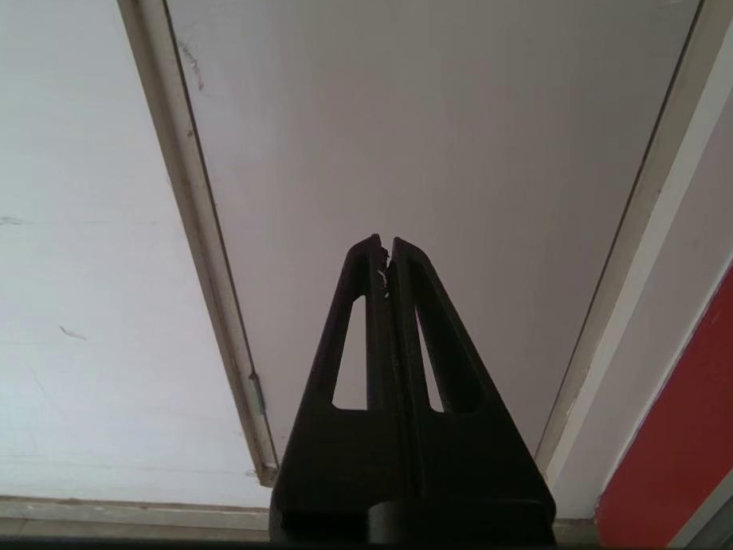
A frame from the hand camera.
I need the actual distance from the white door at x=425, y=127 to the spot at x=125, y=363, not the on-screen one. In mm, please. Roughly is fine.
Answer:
It's about 578 millimeters.
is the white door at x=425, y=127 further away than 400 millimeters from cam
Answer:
Yes
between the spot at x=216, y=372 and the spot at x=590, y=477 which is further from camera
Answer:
It would be the spot at x=590, y=477.
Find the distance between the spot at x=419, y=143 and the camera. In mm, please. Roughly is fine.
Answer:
Approximately 584 millimeters.
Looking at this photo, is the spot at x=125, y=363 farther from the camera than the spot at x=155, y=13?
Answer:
Yes
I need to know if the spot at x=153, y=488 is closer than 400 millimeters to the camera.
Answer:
No
